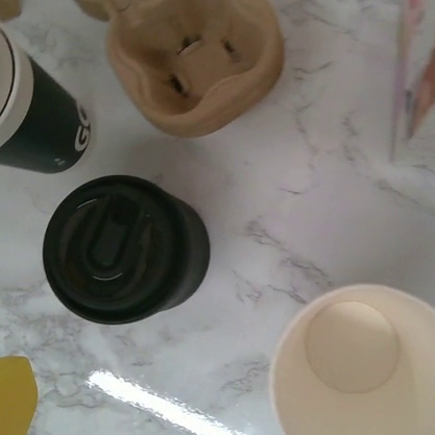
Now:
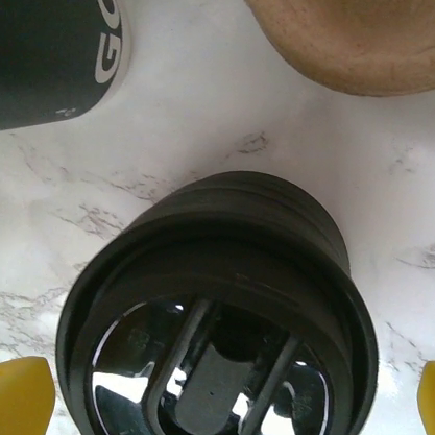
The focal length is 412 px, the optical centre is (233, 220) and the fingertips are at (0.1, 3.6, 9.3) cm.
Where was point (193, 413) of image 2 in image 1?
[101, 252]
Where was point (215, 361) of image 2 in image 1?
[110, 225]
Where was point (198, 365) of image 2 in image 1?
[104, 228]
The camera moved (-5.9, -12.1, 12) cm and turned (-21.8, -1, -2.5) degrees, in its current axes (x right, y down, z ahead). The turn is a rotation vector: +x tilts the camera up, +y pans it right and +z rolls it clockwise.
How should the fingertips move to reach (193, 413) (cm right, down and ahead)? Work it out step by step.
Match in image 1: (101, 252)
Lens distortion: small
Corrected for the turn = (101, 252) rotated by (21.8, 1, 2.5) degrees = (105, 85)
Shift in y = 85 - 413 = -328 px
Pixels from centre = 85 - 220 = -135 px
Depth = (focal length * move down - pixels from centre * move ahead) / shift = (412 * (-12.1) - (-135) * 12) / (-328) = (-4985.2 - (-1620)) / (-328) = -3365.2 / (-328) = 10.3 cm
Right of the camera = (x - centre x) * depth / focal length = (193 - 233) * 10.3 / 412 = -1.0 cm
Down from the camera = (y - centre y) * depth / focal length = (413 - 220) * 10.3 / 412 = 4.8 cm
From the fingertips = (right, down, depth) - fingertips = (-1.0, 4.8, 10.3) - (0.1, 3.6, 9.3) = (-1.1, 1.2, 1.0) cm
Between the fingers? maybe
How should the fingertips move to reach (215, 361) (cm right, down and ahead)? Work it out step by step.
Match in image 1: (110, 225)
Lens distortion: small
Corrected for the turn = (110, 225) rotated by (21.8, 1, 2.5) degrees = (113, 56)
Shift in y = 56 - 361 = -305 px
Pixels from centre = 56 - 220 = -164 px
Depth = (focal length * move down - pixels from centre * move ahead) / shift = (412 * (-12.1) - (-164) * 12) / (-305) = (-4985.2 - (-1968)) / (-305) = -3017.2 / (-305) = 9.9 cm
Right of the camera = (x - centre x) * depth / focal length = (215 - 233) * 9.9 / 412 = -0.4 cm
Down from the camera = (y - centre y) * depth / focal length = (361 - 220) * 9.9 / 412 = 3.4 cm
From the fingertips = (right, down, depth) - fingertips = (-0.4, 3.4, 9.9) - (0.1, 3.6, 9.3) = (-0.5, -0.2, 0.6) cm
Between the fingers? maybe
